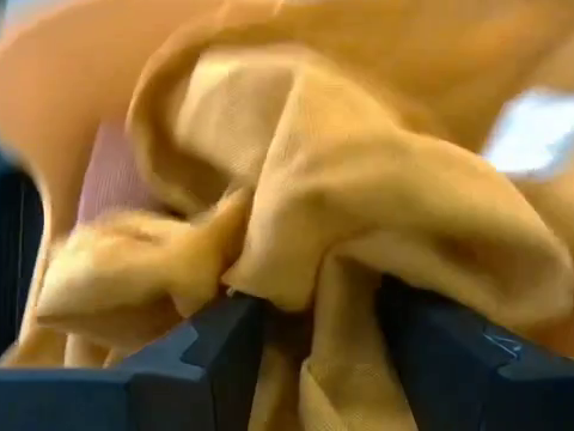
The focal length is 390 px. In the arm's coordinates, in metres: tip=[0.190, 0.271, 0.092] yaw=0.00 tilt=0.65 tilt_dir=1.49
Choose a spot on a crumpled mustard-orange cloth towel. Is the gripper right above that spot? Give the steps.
Crumpled mustard-orange cloth towel: at (383, 228)
Where the gripper would land: (325, 287)
Offset right in the picture ≈ 0.007 m
Offset up in the picture ≈ 0.007 m
Picture right, in the arm's axes = (cos(yaw), sin(yaw)) = (cos(0.00), sin(0.00)) = (1.000, 0.000)
Picture up, in the arm's axes = (-sin(yaw), cos(yaw)) = (0.000, 1.000)
Move = offset right * picture right + offset up * picture up = 0.007 * (1.000, 0.000) + 0.007 * (0.000, 1.000) = (0.007, 0.007) m
New position = tip + move = (0.190, 0.271) + (0.007, 0.007) = (0.197, 0.278) m
Length of the move = sqrt(0.007^2 + 0.007^2) = 0.010 m
Lined up (within 0.02 m)? 0.010 < 0.02, so yes
